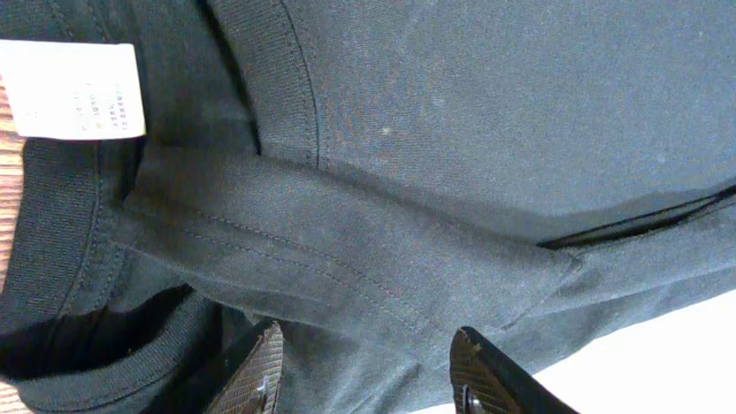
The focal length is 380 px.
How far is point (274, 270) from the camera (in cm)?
12.9
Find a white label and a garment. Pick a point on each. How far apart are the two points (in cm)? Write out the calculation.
White label: at (73, 87), depth ≈ 10.6 cm
Garment: at (374, 165), depth ≈ 14.4 cm
Gap in the image plane ≈ 8.9 cm
Depth gap = 14.4 - 10.6 = 3.8 cm
Total distance = √(gap in the image plane² + depth gap²) = √(8.9² + 3.8²) = 9.7 cm
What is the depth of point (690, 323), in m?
0.267
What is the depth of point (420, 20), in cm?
13.3
